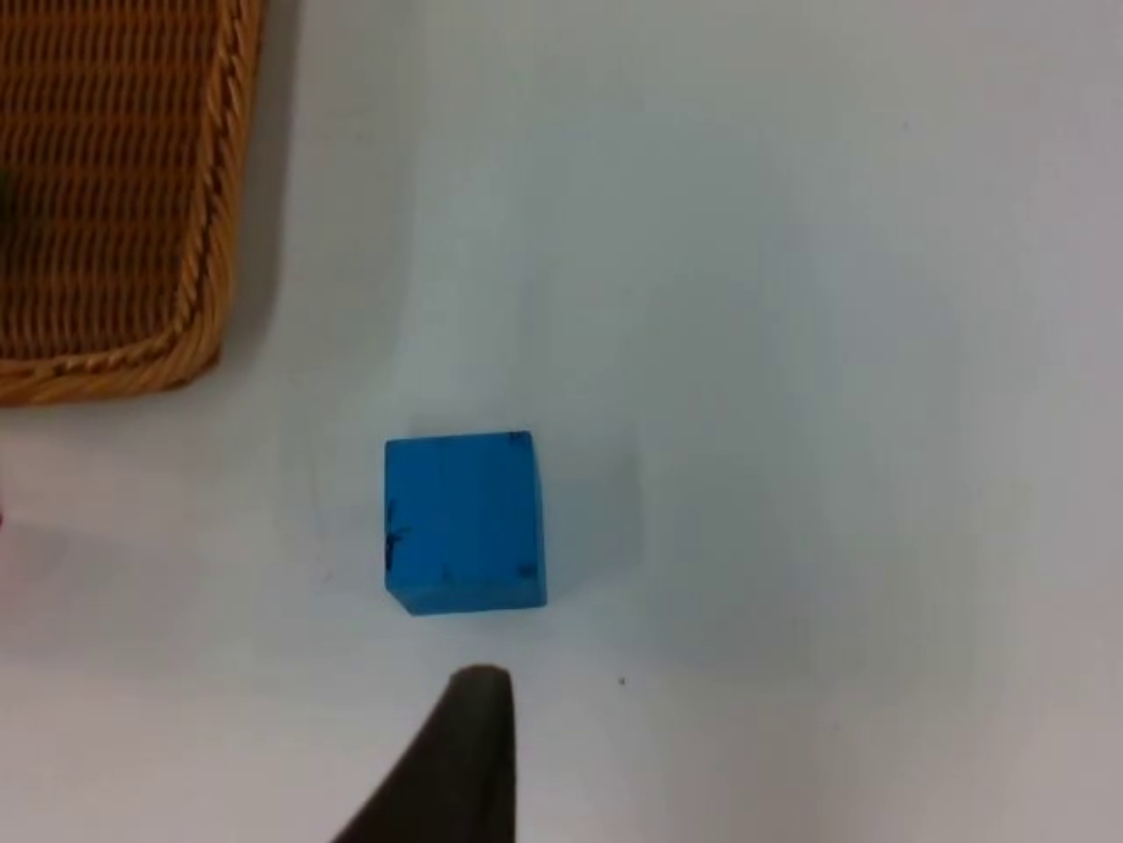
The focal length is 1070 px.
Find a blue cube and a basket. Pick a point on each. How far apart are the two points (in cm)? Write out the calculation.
Blue cube: pixel (465, 522), depth ≈ 34.2 cm
Basket: pixel (106, 194), depth ≈ 43.2 cm
Gap across the image ≈ 19.7 cm
Depth gap = 43.2 - 34.2 = 9.0 cm
Total distance = sqrt(gap across the image^2 + depth gap^2) = sqrt(19.7^2 + 9.0^2) = 21.7 cm
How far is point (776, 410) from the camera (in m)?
0.402
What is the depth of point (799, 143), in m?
0.441
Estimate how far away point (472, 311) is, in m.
0.422
